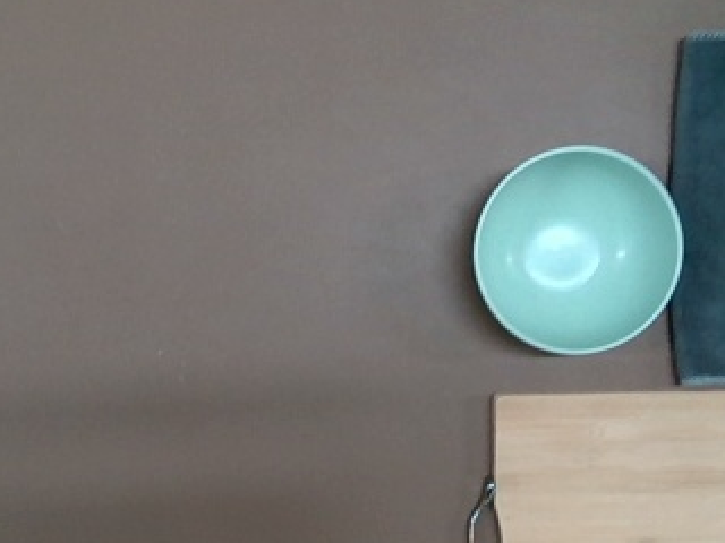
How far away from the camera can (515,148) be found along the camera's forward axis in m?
0.627

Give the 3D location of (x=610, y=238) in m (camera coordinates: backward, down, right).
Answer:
(-0.609, -0.021, 0.168)

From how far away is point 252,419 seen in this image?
0.628m

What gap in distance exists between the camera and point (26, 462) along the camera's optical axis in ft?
2.065

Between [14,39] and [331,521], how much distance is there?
414 mm

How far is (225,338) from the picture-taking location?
24.75 inches

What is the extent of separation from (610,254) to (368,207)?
0.170 meters

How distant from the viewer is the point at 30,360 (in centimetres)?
63.0

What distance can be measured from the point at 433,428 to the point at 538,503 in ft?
0.297

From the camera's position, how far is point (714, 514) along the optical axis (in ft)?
2.011

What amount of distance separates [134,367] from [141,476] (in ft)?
0.265

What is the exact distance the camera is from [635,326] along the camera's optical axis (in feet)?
1.903

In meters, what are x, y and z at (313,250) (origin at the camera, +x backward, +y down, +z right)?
(-0.629, -0.014, -0.035)

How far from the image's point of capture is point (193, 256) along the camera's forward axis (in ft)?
2.065

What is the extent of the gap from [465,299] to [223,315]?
173 mm

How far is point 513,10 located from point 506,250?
16.5 centimetres

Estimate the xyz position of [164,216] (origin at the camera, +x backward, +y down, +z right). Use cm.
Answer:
(-63.0, -3.9, -14.2)

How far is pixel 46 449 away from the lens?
2.064 feet
